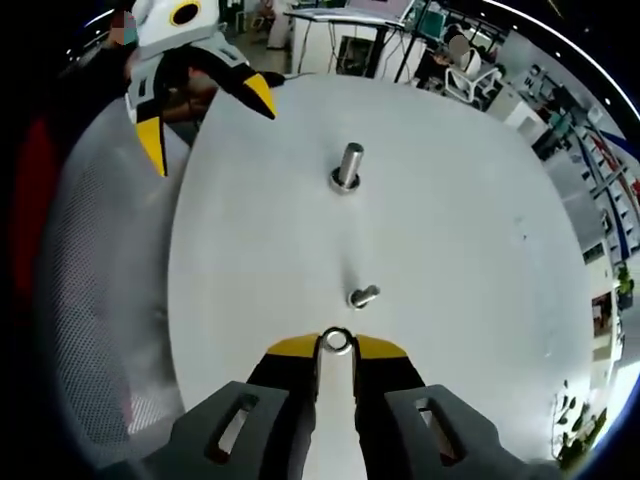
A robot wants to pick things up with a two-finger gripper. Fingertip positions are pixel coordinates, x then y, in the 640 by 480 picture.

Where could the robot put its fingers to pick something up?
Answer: [[345, 315], [379, 282]]

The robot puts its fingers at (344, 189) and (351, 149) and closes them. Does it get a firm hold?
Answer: Yes

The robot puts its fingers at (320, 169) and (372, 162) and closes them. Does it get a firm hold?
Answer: Yes

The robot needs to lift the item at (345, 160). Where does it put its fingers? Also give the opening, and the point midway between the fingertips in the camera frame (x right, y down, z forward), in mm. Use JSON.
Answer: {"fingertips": [[331, 163], [365, 173]], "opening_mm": 40, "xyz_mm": [22, -84, 225]}

